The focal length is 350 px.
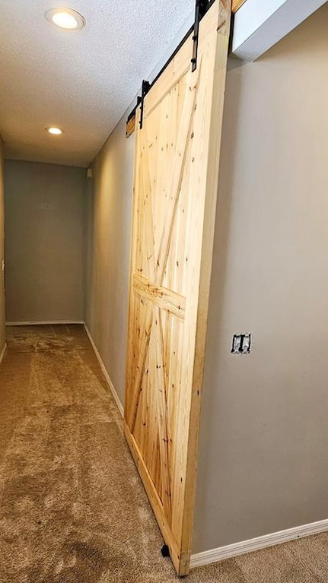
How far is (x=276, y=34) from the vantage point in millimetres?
1253

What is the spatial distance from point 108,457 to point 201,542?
102 centimetres

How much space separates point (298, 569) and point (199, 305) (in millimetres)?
1451

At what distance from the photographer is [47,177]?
5951 mm

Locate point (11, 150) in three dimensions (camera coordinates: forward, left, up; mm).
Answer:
(5146, 2240, 2081)

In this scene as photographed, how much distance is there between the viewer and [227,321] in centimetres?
156

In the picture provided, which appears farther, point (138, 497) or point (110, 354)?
point (110, 354)

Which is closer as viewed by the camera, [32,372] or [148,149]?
[148,149]

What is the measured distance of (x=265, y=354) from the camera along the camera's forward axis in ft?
5.41

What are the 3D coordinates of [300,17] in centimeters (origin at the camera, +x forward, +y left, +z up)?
(117, -46, 92)

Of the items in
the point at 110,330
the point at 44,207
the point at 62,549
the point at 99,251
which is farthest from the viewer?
the point at 44,207

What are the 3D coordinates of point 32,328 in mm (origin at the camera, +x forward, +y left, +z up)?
(5894, 2232, -637)

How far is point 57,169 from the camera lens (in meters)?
5.99

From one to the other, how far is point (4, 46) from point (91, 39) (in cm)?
60

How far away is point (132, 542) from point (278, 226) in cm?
178

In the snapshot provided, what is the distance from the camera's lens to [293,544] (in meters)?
1.86

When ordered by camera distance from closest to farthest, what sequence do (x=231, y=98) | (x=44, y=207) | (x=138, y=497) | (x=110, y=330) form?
1. (x=231, y=98)
2. (x=138, y=497)
3. (x=110, y=330)
4. (x=44, y=207)

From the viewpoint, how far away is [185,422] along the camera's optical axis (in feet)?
5.21

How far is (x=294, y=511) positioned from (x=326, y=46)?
2302 millimetres

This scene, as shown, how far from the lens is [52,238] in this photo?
20.0 feet

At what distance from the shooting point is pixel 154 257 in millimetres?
2151

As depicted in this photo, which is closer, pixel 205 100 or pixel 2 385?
pixel 205 100

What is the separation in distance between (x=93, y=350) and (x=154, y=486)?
2991mm
